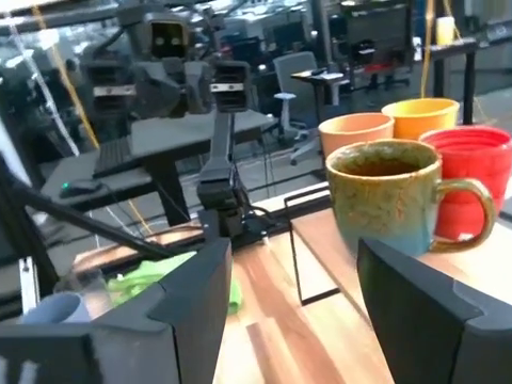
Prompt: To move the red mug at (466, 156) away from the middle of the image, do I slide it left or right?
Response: right

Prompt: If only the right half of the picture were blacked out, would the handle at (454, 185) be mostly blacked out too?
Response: yes

